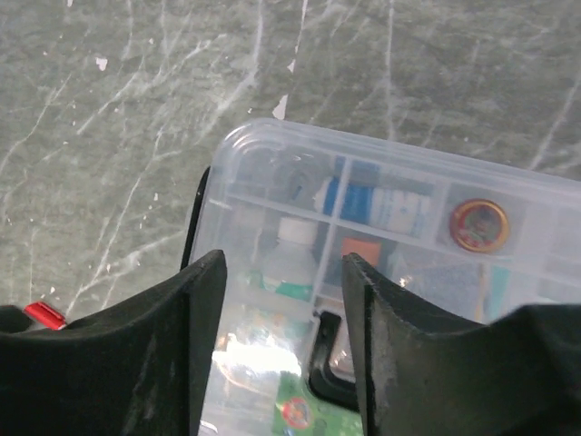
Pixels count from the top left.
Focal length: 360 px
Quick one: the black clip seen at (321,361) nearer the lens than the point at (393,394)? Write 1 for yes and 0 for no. 0
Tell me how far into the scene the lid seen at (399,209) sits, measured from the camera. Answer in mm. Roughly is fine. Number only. 164
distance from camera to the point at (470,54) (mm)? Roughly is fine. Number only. 269
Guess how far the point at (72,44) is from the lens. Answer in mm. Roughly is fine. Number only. 332
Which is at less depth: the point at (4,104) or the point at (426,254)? point at (426,254)
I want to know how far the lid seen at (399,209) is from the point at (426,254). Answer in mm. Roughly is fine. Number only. 25
